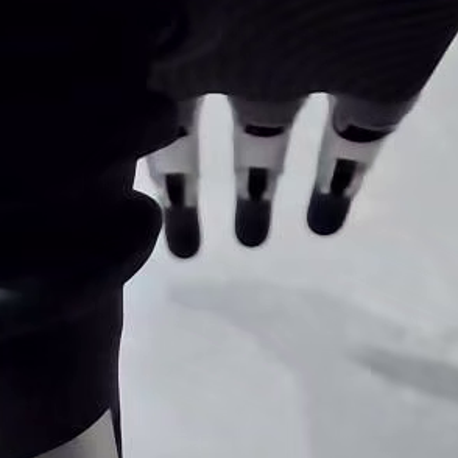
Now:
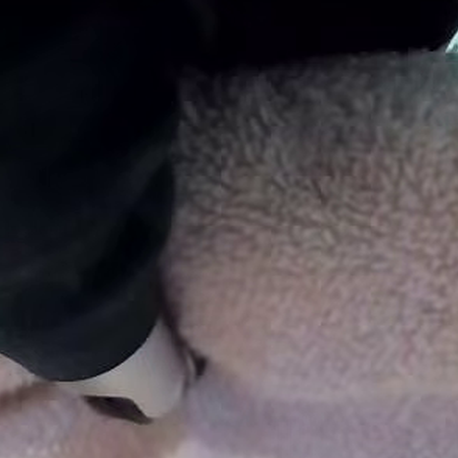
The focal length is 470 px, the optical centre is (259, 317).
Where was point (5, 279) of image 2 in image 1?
on the gripper
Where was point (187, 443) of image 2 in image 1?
out of view
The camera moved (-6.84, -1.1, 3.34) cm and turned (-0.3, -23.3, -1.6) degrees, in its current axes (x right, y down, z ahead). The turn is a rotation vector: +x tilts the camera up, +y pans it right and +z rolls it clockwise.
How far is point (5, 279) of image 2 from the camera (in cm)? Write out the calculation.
In image 1: it moves with the camera, so can't triangulate
Depth by eye ~ 6.3 cm
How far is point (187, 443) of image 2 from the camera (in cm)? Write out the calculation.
In image 1: out of view, so can't triangulate
Depth by eye ~ 10.6 cm
